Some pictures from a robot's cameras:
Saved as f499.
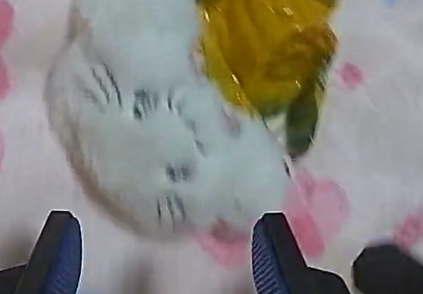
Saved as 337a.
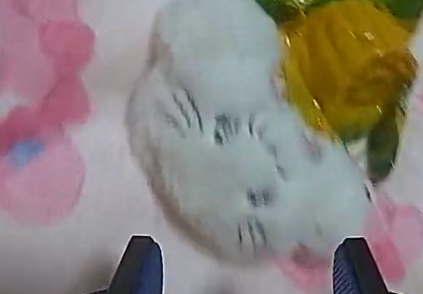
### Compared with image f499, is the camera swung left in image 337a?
yes

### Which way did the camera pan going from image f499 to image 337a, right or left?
left

